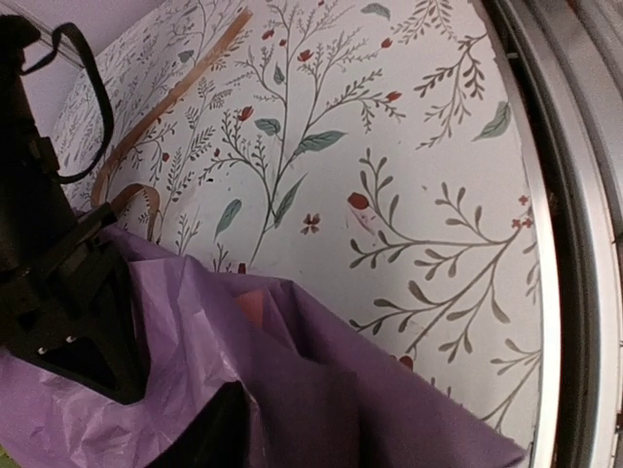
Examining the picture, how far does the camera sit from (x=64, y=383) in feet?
0.48

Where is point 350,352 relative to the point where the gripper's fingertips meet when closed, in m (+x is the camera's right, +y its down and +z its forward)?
(0.016, -0.005, 0.026)

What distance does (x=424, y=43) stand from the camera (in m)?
0.16

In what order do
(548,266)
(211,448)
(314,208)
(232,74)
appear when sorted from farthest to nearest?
(232,74) > (314,208) > (548,266) > (211,448)

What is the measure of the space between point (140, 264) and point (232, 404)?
0.10m

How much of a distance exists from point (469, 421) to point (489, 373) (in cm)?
1.9

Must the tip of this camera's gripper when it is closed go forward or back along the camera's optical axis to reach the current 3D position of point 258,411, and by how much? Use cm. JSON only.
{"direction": "back", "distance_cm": 1.7}

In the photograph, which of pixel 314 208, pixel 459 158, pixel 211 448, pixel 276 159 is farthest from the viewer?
pixel 276 159

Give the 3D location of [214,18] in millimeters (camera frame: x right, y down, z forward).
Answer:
(-99, -223, 293)

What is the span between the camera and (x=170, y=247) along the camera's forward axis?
20.5cm

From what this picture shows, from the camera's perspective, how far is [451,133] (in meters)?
0.14

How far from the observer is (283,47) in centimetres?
21.7

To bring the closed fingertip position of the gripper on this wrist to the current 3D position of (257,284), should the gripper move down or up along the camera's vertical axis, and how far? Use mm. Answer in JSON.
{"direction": "up", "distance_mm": 27}

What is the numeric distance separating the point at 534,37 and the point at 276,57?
170 mm

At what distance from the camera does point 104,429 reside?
0.15 meters

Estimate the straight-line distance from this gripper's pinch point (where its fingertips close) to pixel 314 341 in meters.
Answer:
0.04

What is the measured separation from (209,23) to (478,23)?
267 millimetres

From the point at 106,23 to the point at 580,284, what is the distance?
776mm

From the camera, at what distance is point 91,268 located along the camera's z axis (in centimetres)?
12.1

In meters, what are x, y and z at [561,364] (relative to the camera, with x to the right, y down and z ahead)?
(0.094, 0.050, 0.092)

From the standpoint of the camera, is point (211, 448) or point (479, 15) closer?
point (211, 448)

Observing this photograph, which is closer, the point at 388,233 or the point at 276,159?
the point at 388,233

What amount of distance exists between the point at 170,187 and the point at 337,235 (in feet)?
0.45

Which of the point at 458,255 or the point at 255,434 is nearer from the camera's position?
the point at 255,434

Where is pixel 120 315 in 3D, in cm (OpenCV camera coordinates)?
(-9.3, 4.2, 14.2)

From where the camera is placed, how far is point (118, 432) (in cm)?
14.9

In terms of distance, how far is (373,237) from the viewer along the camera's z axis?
5.65 inches
